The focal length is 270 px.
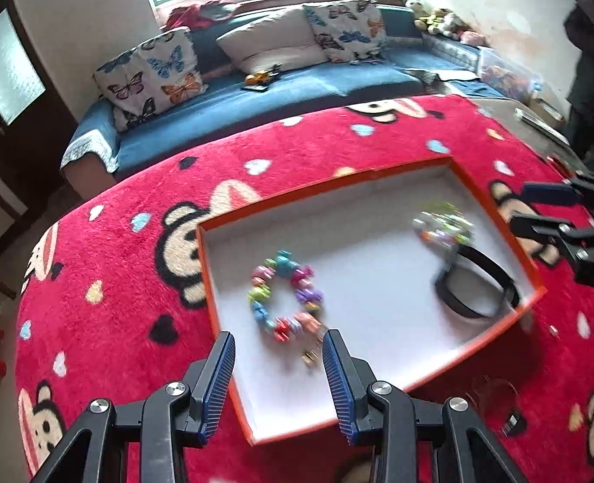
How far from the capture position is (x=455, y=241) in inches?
9.24

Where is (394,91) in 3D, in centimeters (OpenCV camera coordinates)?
(52.9, -80.9, 119.7)

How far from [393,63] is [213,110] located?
118.7 cm

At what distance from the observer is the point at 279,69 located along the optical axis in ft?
4.078

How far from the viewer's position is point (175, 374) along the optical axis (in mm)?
189

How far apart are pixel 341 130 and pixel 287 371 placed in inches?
12.44

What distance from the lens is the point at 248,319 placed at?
8.29 inches

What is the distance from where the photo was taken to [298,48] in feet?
4.354

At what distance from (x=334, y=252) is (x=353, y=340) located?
0.081 meters

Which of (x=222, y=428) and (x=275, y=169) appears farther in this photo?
(x=275, y=169)

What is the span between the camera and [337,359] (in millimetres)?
93

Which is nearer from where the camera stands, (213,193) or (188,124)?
(213,193)

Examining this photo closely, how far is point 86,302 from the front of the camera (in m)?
0.235

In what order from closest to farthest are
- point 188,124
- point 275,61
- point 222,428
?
point 222,428
point 188,124
point 275,61

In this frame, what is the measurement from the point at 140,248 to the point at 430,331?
30.9 cm

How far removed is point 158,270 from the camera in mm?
249

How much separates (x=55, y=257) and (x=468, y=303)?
0.533 meters

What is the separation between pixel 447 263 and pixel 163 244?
0.285 m

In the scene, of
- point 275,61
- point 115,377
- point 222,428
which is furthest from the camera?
point 275,61

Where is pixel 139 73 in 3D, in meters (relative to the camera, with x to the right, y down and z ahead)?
(-0.828, -0.953, 1.058)

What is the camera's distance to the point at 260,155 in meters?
0.335

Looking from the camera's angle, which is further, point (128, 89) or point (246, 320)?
point (128, 89)

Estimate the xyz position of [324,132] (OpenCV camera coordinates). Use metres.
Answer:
(0.040, -0.155, 0.354)
